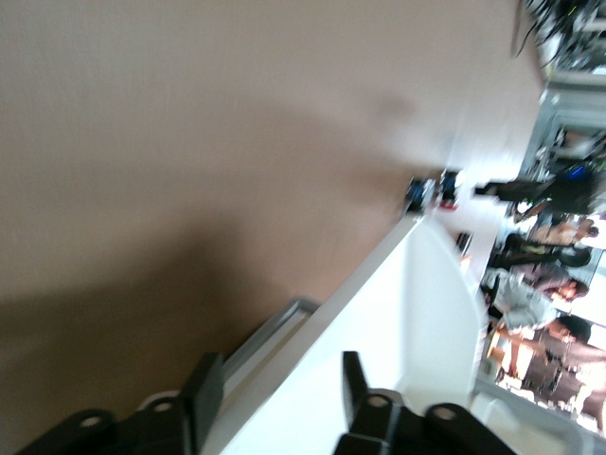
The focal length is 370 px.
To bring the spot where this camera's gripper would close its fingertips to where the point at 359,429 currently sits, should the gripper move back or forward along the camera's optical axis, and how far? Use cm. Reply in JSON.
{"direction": "back", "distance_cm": 6.7}

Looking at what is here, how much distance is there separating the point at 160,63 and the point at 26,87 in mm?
76

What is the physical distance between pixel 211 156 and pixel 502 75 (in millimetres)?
771

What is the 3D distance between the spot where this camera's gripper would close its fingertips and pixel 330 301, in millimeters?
44

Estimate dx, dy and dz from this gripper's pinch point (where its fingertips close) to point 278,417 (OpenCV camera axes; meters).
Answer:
(-0.006, 0.052, 0.061)

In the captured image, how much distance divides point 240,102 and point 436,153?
1.483ft

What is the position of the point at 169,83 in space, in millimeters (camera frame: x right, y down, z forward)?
(-89, -96, 238)

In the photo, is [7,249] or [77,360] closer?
[7,249]

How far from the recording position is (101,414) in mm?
108

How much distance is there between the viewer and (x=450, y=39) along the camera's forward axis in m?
0.540

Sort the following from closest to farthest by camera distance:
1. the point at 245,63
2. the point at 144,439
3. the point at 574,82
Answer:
the point at 144,439, the point at 245,63, the point at 574,82

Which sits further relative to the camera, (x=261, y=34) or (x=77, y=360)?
(x=261, y=34)

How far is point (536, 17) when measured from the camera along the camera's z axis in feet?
2.767

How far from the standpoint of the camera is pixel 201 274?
30.8 centimetres

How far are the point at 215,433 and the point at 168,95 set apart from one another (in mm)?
202

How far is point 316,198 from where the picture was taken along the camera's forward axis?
0.403m

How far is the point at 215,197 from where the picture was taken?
29.5 centimetres

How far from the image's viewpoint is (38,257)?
0.688 ft

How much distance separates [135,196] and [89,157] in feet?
0.125

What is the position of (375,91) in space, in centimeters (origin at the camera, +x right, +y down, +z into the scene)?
(8.1, -16.4, 42.8)

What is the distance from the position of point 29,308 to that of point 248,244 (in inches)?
6.73

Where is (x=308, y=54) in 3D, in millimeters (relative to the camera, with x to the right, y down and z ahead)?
(2, -158, 327)

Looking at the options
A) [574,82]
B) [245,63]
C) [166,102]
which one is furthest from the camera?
[574,82]

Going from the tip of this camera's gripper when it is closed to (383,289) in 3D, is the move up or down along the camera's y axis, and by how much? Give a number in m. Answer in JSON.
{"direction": "up", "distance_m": 0.021}

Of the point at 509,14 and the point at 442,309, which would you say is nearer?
the point at 442,309

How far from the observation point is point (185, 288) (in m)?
0.299

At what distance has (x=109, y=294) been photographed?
9.86 inches
